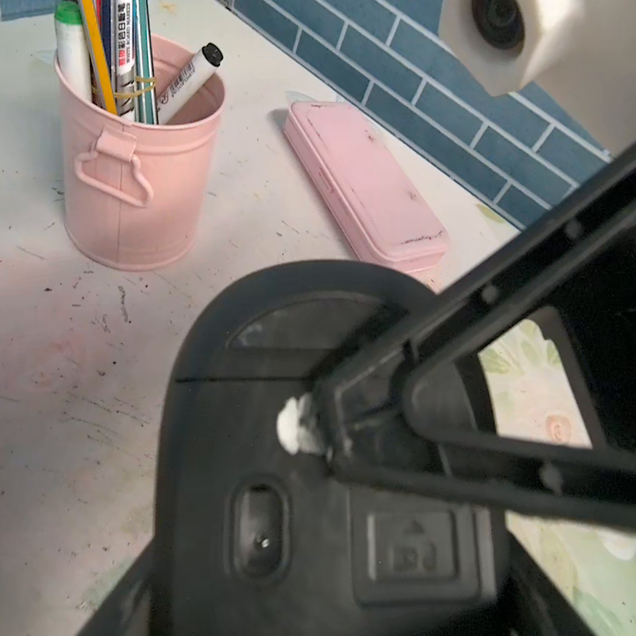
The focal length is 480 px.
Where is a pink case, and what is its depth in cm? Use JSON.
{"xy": [391, 226], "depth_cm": 41.6}
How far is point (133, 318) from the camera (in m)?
0.312
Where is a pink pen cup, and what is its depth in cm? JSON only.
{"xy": [133, 166], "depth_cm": 26.4}
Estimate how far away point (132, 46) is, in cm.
26.7
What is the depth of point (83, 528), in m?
0.236
